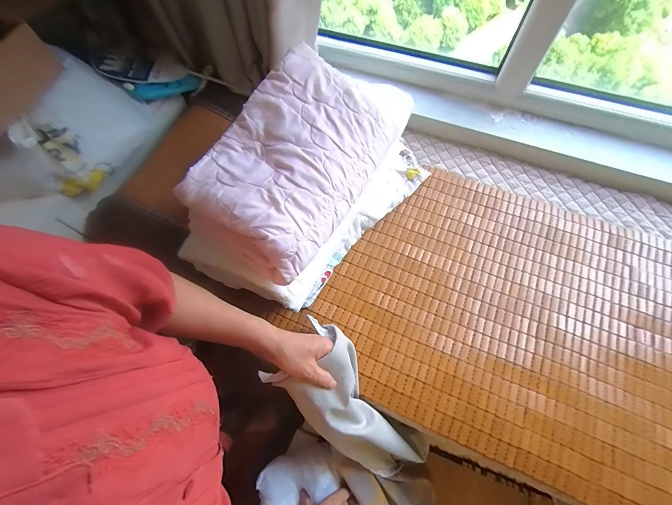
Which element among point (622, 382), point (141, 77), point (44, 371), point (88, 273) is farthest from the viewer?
point (141, 77)

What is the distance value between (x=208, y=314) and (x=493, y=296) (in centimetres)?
55.4

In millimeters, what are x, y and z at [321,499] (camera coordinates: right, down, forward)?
(-27, 470, 573)

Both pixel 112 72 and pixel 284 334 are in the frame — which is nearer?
pixel 284 334

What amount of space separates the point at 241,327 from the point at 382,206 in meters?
0.416

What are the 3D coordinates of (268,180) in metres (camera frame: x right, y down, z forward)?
(-0.104, -0.111, 0.462)

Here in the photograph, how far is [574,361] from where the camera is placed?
0.567 metres

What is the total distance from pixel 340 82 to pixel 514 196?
0.503 metres

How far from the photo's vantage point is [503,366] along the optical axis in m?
0.566

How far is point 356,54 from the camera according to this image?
2.664 ft

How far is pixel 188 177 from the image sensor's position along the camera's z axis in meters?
0.459

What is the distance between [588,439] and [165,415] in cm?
65.5

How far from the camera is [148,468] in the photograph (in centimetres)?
23.0

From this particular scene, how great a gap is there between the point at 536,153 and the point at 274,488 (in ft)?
3.163

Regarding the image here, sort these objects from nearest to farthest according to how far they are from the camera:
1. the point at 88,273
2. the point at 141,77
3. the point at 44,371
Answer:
the point at 44,371 < the point at 88,273 < the point at 141,77

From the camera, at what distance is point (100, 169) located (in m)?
0.645

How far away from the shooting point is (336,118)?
50.4 centimetres

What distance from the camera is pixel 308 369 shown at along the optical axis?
16.53 inches

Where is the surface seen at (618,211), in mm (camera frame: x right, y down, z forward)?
(663, -96, 706)

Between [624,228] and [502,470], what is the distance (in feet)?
2.044

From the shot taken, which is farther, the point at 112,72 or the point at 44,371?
the point at 112,72

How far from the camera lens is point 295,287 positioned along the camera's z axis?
21.51 inches
